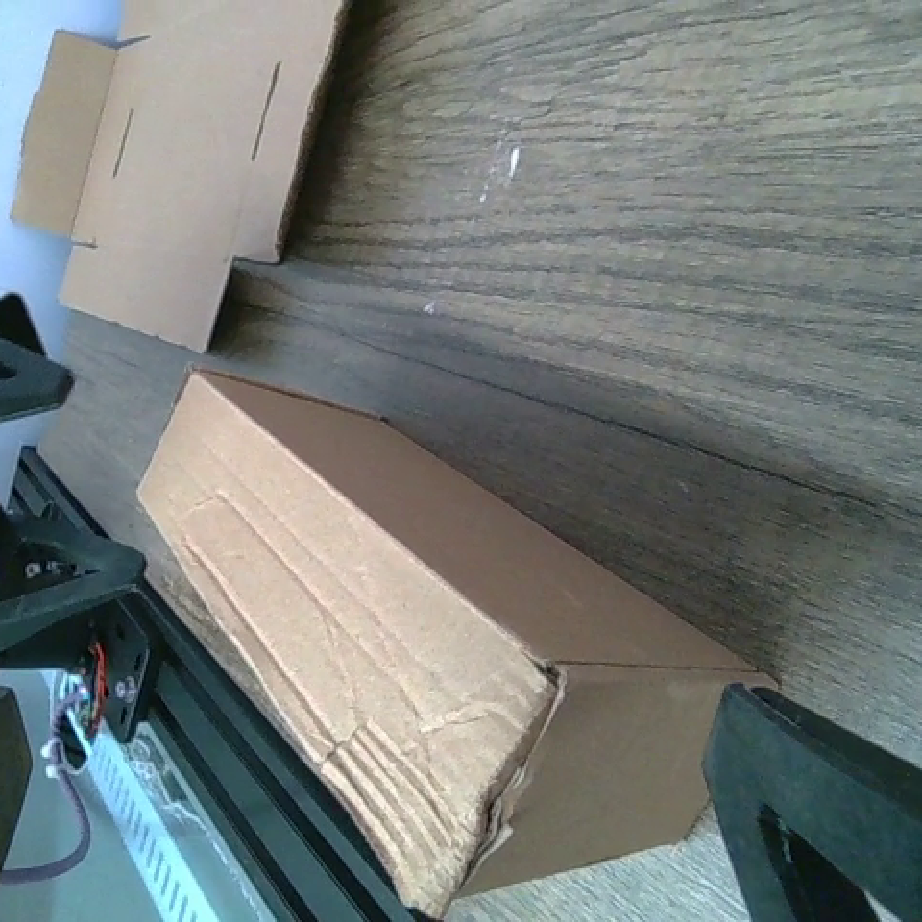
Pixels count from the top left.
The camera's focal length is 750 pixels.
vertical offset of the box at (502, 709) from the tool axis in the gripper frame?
2.7 cm down

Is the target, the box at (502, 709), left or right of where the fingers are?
right

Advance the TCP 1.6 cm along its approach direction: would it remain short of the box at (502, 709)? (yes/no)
yes

